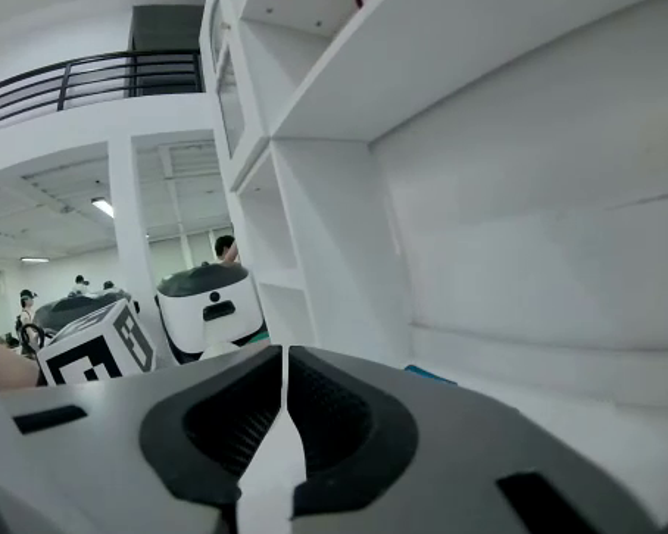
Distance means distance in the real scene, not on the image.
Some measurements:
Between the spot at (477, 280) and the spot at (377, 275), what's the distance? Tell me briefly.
Looks like 18.3 centimetres.
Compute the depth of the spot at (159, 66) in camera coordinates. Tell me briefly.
It's 141.4 centimetres away.
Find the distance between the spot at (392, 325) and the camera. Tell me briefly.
47.3 centimetres.
